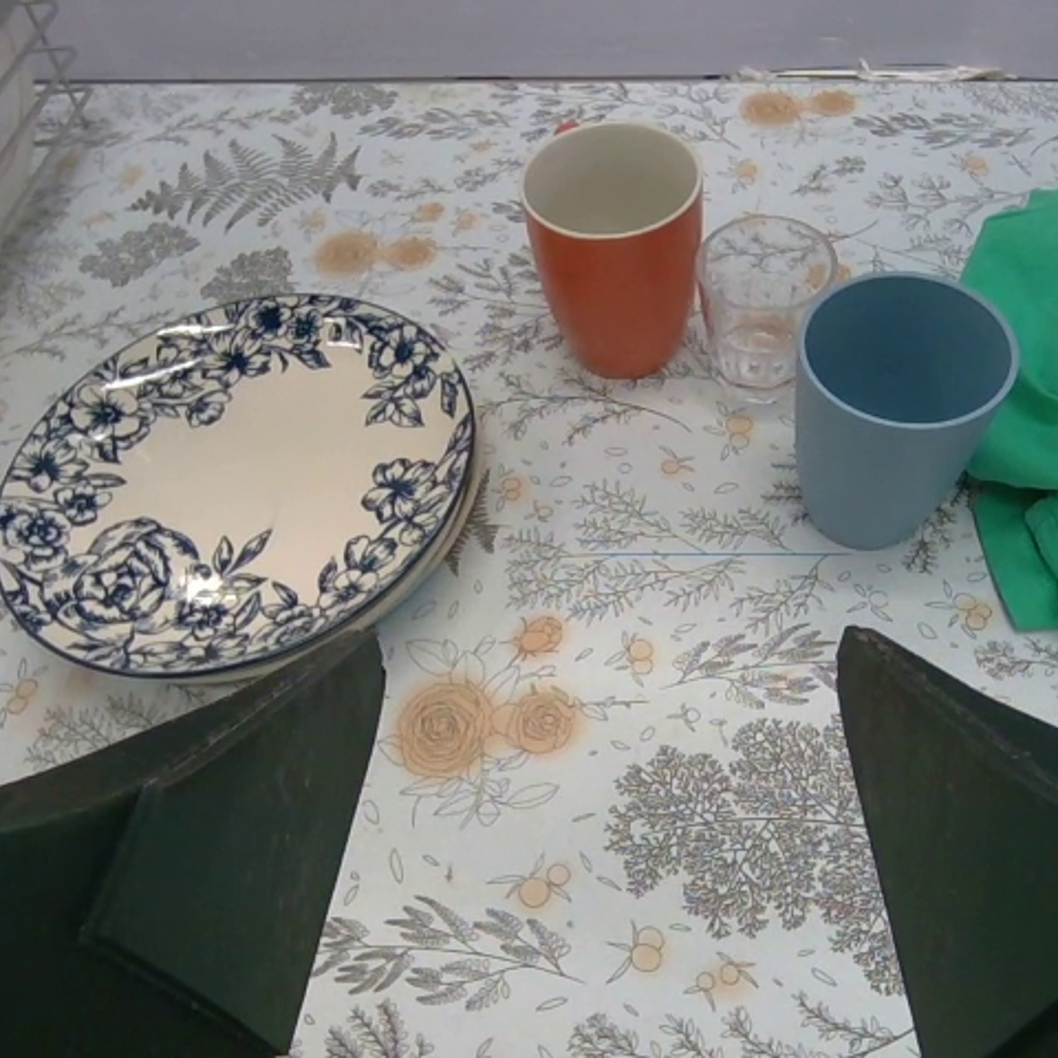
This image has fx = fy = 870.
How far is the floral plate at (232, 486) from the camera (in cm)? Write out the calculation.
Physical size ~ 21.4 cm
Opposite edges: (1, 594), (468, 385)
Size in the image = sqrt((468 - 1)**2 + (594 - 385)**2) = 512 px
Distance from the camera = focal length * physical size / size in the image = 870 * 21.4 / 512 = 36.4 cm
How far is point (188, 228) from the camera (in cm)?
55.2
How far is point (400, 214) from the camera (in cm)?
54.0
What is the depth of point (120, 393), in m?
0.426
